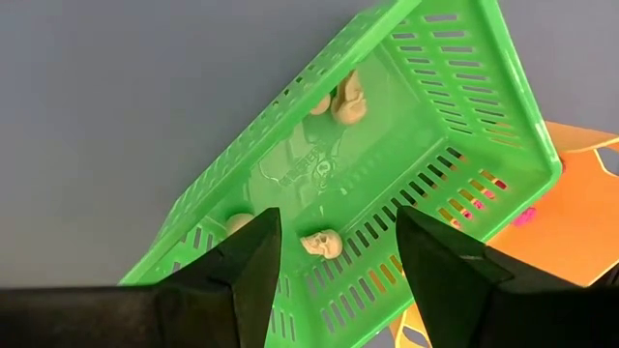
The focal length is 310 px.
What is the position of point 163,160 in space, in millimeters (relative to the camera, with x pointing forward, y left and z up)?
(142, 65, 6)

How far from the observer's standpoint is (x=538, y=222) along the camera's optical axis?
0.22 m

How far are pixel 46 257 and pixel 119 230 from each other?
3.4 cm

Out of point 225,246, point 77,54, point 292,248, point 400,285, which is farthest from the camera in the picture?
point 292,248

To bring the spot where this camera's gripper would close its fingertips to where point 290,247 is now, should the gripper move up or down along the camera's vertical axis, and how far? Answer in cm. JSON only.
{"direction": "down", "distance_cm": 2.4}

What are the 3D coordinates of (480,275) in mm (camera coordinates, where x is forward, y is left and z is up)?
(63, -35, -21)

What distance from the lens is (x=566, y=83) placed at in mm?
188

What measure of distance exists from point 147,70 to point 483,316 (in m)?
0.14

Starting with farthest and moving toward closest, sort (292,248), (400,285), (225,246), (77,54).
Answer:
(292,248) > (400,285) > (77,54) > (225,246)

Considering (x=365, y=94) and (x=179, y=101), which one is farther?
(x=365, y=94)

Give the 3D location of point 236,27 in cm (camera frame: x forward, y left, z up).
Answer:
(12.6, 2.8, 5.8)

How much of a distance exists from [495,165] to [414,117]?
4.6 centimetres

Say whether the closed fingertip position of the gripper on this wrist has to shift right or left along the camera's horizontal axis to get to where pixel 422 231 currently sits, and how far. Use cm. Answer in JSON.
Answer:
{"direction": "right", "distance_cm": 2.1}

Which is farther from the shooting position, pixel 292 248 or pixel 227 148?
pixel 292 248

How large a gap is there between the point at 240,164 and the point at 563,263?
0.22 m

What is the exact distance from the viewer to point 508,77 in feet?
0.34

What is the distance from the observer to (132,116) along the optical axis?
0.427 ft

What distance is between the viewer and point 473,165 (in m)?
0.16

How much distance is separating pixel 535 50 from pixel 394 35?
0.10m

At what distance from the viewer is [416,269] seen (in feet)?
0.30

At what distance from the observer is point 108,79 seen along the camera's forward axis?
122mm

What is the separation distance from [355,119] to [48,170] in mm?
132

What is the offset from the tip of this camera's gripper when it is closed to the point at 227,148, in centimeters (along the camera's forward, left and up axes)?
(3.1, 4.6, 3.0)

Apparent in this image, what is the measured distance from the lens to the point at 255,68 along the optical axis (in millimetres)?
135

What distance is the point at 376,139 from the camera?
167mm

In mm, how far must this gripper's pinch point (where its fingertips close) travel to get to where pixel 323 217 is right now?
71

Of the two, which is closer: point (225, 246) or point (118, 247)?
point (225, 246)
